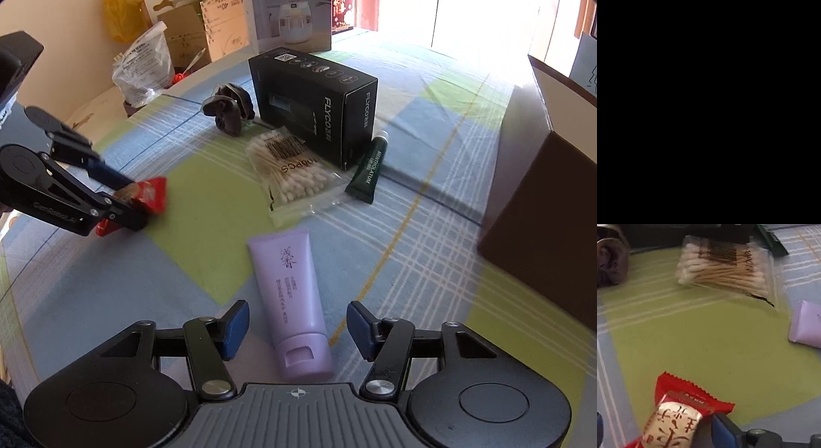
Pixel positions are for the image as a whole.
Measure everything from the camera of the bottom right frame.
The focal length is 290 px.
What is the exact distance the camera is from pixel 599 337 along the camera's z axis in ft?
0.680

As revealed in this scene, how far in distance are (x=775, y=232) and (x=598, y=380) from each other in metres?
0.229

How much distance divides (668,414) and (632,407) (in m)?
0.051

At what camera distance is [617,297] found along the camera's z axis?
22.6 cm

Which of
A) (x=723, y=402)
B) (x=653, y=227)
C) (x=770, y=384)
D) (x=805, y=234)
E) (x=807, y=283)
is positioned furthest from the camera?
(x=805, y=234)

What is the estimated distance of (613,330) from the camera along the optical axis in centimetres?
21.1

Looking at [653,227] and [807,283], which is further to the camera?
[807,283]

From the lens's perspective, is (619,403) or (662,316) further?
(662,316)

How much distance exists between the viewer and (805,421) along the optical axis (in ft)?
0.643

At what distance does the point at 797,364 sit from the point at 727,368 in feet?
0.184

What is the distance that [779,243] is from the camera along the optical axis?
0.278 metres

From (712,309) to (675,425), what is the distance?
11.4cm

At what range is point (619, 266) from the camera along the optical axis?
0.691ft

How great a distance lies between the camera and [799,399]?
204 mm

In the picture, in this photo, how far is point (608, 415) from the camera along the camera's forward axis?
7.05 inches

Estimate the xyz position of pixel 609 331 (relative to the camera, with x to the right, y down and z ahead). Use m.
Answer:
(-0.074, -0.004, 0.210)

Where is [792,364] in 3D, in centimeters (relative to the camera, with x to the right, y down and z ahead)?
(6.4, 2.1, 21.7)
